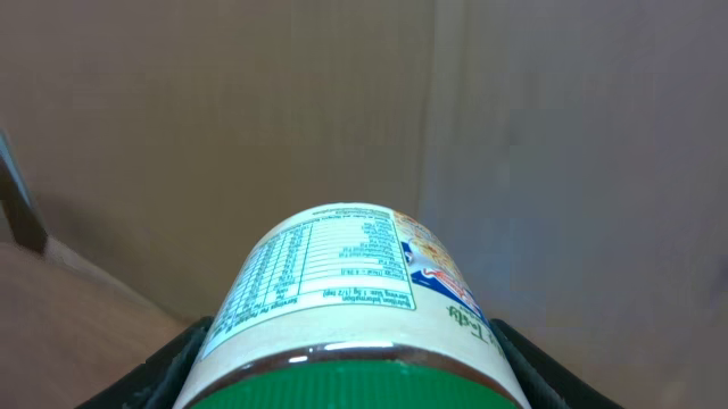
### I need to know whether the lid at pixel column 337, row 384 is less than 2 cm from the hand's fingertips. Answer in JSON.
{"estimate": false}

